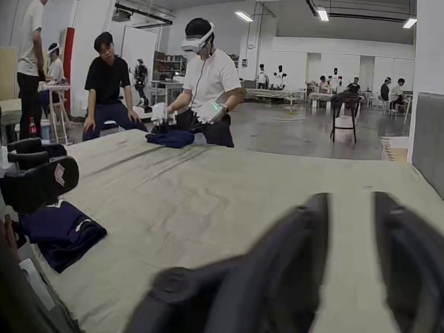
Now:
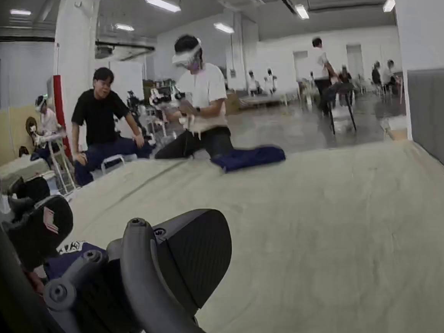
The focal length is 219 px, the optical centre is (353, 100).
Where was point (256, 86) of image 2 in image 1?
[265, 80]
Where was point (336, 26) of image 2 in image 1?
[354, 35]
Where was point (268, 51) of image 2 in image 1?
[283, 48]
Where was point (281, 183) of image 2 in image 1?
[272, 183]
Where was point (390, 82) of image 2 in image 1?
[398, 100]
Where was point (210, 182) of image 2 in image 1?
[202, 168]
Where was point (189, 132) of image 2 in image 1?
[195, 116]
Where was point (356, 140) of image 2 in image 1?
[355, 153]
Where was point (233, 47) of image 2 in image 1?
[250, 36]
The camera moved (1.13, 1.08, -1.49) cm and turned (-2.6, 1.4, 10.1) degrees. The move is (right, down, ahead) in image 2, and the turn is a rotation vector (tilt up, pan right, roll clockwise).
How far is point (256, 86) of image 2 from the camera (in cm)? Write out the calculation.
In image 1: (265, 80)
Lens distortion: too large to triangulate
Estimated depth ≈ 756.6 cm
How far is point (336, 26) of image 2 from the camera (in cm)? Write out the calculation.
In image 1: (354, 35)
Lens distortion: small
Without the rotation = (354, 35) rotated by (2.6, -1.4, -10.1) degrees = (336, 25)
Shift in y = 25 - 26 = -1 px, too small to triangulate
Estimated depth ≈ 770.9 cm
